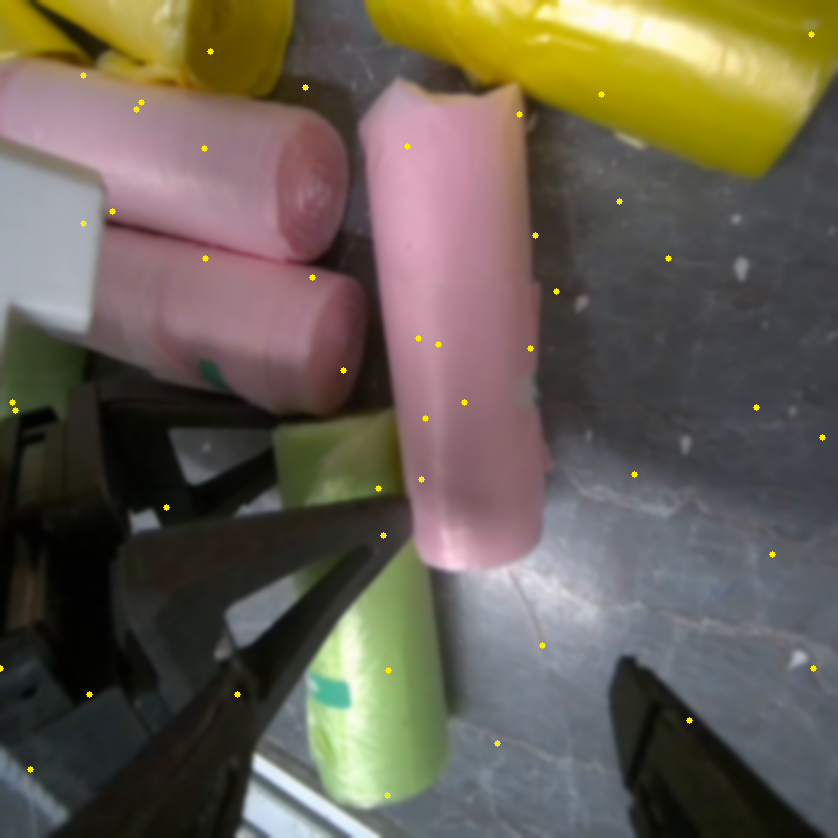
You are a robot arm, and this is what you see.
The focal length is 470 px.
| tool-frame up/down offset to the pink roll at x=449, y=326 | Up 4.8 cm. |
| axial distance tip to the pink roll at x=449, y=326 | 7.6 cm. |
